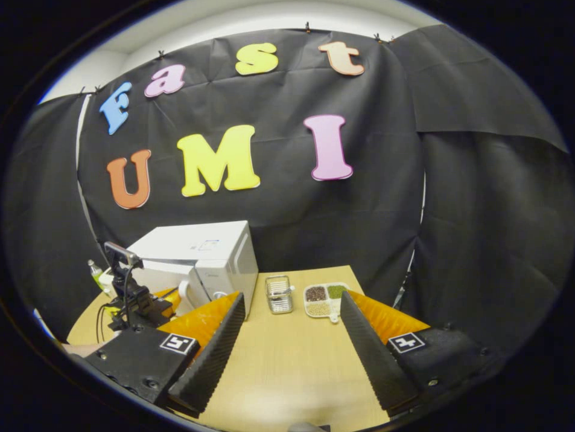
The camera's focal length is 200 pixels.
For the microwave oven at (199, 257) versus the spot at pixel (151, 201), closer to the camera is the microwave oven at (199, 257).
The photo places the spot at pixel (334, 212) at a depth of 80.5 cm.
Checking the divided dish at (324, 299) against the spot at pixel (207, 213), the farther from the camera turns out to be the spot at pixel (207, 213).
